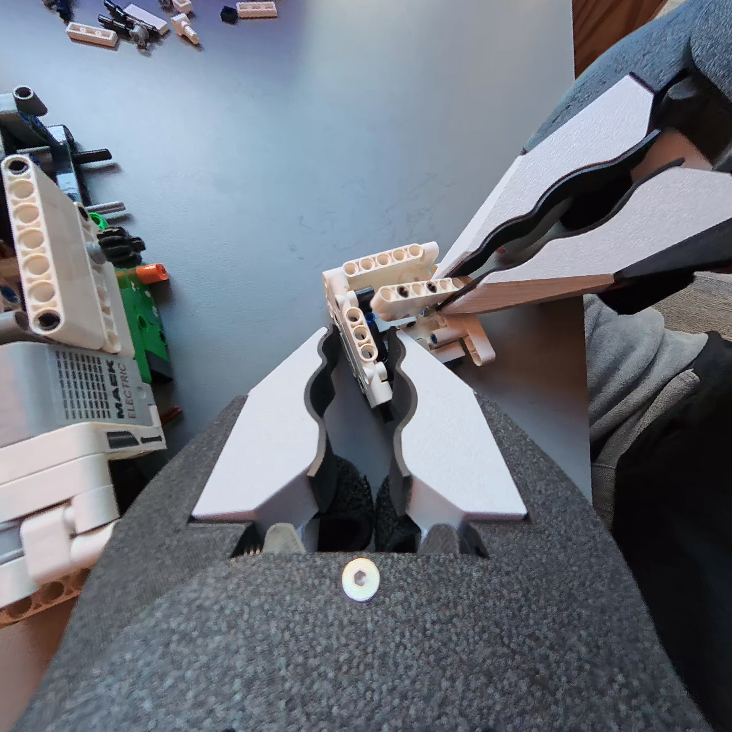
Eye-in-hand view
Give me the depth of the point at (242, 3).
Around 19.4 cm.
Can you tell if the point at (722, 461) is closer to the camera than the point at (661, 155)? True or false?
False.
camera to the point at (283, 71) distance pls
Close to 19.0 cm.
